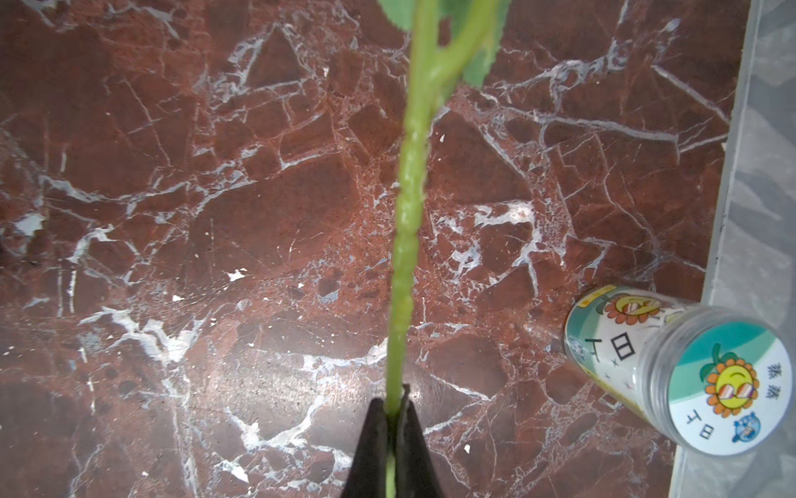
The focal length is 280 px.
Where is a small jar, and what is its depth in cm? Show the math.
Position in the image: (692, 364)
Opposite edges: (654, 426), (700, 304)
Size in pixels = sqrt((700 - 654)^2 + (426 - 304)^2) = 130 px
True size ≈ 7.5 cm
Distance = focal length * true size / size in pixels = 280 * 7.5 / 130 = 16.2 cm
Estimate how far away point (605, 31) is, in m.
0.226
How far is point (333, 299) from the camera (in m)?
0.232
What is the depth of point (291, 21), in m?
0.212
